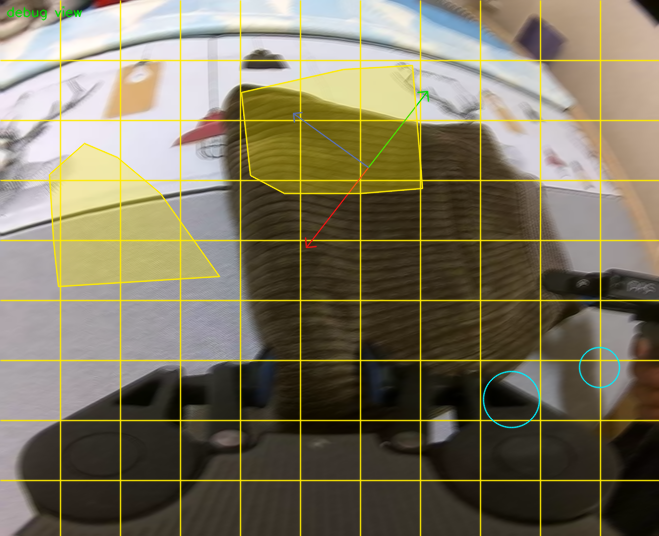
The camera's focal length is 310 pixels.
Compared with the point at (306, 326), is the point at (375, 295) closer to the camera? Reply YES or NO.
NO
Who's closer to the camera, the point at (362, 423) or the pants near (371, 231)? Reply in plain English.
The point at (362, 423) is closer to the camera.
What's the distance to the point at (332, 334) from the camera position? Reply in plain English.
Estimated at 15.2 cm.
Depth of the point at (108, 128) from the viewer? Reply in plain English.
The depth is 24.1 cm.
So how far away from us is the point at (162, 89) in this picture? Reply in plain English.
Its depth is about 27.8 cm.
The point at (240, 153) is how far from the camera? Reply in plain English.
The depth is 18.0 cm.
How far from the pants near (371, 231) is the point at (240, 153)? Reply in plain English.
They're about 9.7 cm apart.
